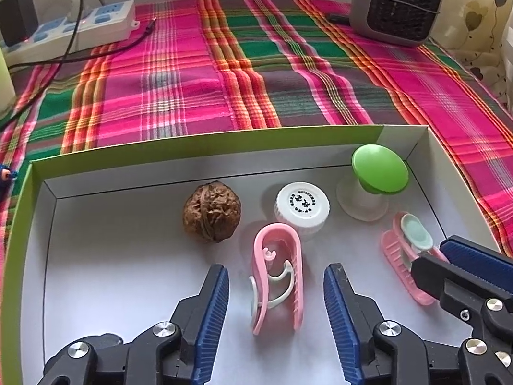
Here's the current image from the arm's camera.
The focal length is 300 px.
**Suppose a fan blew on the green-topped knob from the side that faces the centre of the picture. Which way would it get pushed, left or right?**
right

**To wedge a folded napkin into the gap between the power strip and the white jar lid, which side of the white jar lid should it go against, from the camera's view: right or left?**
left

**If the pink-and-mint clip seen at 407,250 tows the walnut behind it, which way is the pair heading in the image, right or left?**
right

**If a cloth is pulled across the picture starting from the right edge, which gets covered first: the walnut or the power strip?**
the walnut

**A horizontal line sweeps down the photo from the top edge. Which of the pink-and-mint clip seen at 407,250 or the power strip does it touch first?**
the power strip

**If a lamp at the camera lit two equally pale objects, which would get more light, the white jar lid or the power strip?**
the white jar lid

